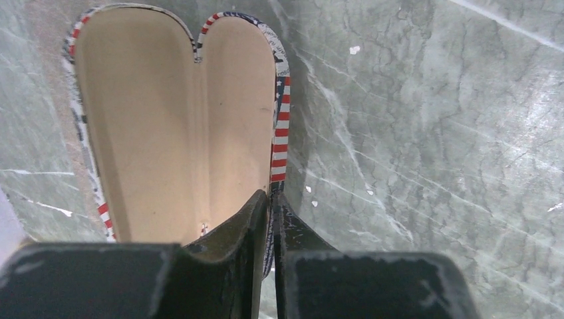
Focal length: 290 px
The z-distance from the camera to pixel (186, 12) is 15.7 centimetres.
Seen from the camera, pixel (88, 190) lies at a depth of 26.0 centimetres.
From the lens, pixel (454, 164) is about 14.5 centimetres away.
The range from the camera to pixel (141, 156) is 15.6 centimetres.
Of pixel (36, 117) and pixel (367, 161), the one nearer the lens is pixel (367, 161).
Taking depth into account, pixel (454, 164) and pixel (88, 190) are 28.9 centimetres apart.
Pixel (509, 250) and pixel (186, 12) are 22.0 centimetres apart.
